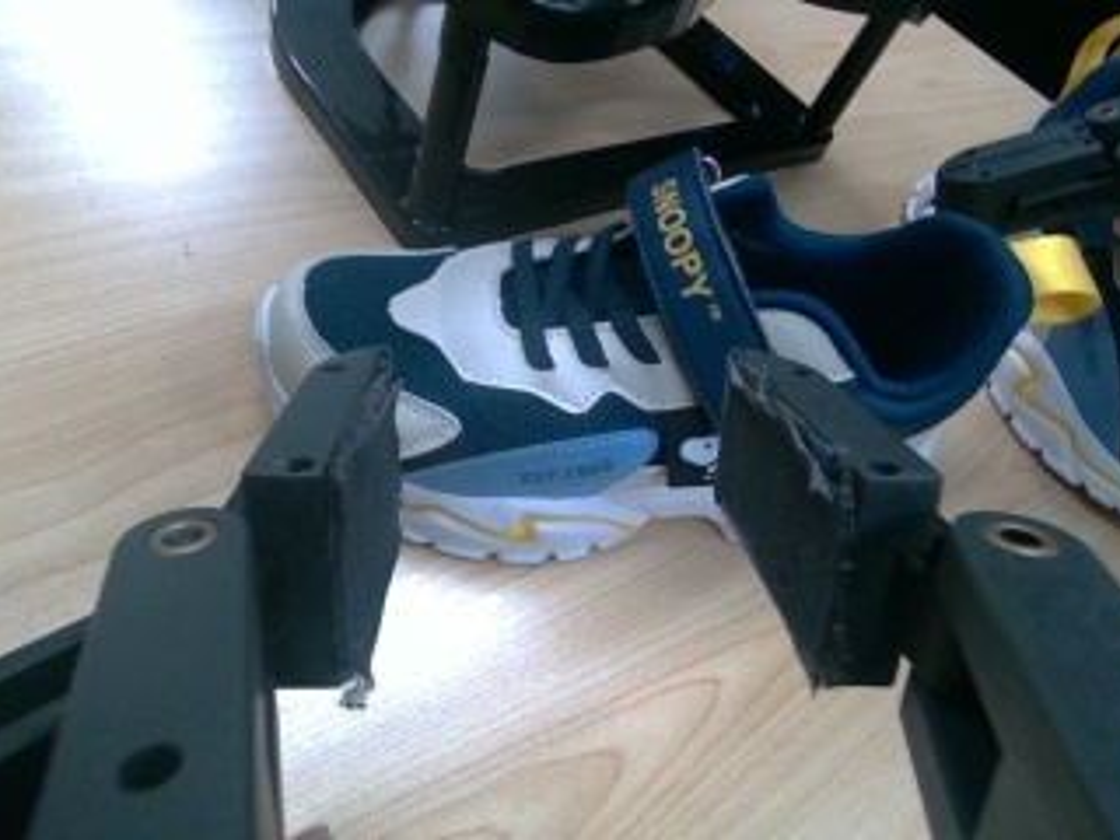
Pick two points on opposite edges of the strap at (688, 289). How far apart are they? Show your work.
Actual size ≈ 2.0 cm
Endpoints: (660, 300), (738, 270)
Size in the image = √((738 − 660)² + (300 − 270)²) = 84 px
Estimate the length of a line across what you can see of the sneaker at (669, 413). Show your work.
Actual size ≈ 8.4 cm
Endpoints: (616, 228), (698, 514)
Size in the image = √((698 − 616)² + (514 − 228)²) = 298 px
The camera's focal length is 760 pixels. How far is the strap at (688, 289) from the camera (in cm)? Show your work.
Distance from the camera = focal length × actual size / size in the image = 760 × 2.0 / 84 = 18.1 cm
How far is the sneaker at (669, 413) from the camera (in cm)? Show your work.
Distance from the camera = focal length × actual size / size in the image = 760 × 8.4 / 298 = 21.4 cm
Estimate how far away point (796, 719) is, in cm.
22.1
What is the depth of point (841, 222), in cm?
38.5
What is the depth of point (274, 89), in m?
0.327
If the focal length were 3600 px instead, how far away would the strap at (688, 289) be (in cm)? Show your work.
Distance from the camera = focal length × actual size / size in the image = 3600 × 2.0 / 84 = 85.7 cm
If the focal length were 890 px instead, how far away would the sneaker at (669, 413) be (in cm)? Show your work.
Distance from the camera = focal length × actual size / size in the image = 890 × 8.4 / 298 = 25.1 cm
